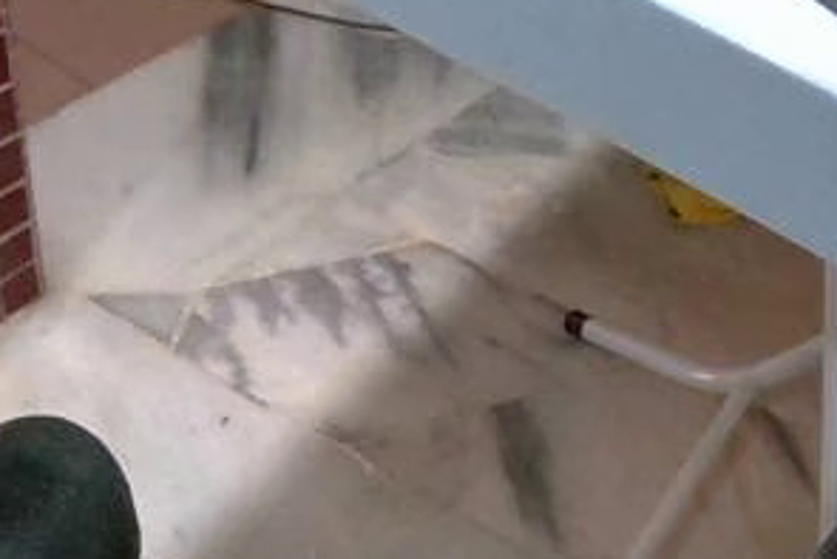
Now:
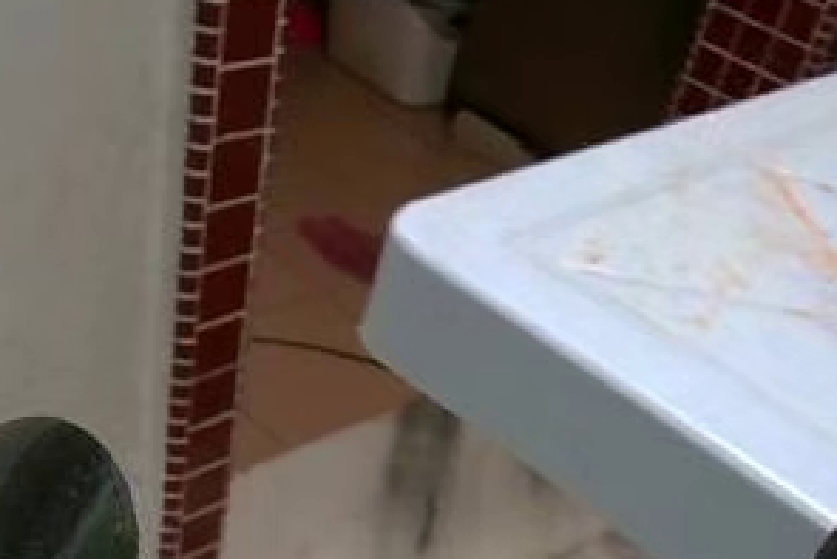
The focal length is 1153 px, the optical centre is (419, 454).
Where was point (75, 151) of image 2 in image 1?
out of view
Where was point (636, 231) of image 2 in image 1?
out of view
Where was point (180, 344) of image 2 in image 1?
out of view
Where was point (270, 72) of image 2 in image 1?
out of view
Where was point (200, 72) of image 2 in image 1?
out of view
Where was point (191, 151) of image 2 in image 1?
out of view
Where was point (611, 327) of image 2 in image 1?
out of view
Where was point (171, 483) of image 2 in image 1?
out of view
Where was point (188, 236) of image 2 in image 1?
out of view
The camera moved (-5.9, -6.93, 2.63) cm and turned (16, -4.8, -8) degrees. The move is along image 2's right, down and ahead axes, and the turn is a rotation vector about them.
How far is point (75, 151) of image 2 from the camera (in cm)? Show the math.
Match in image 1: out of view, so can't triangulate
Estimated depth: about 72.4 cm
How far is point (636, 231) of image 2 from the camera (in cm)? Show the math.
Match in image 1: out of view, so can't triangulate
Estimated depth: about 38.0 cm
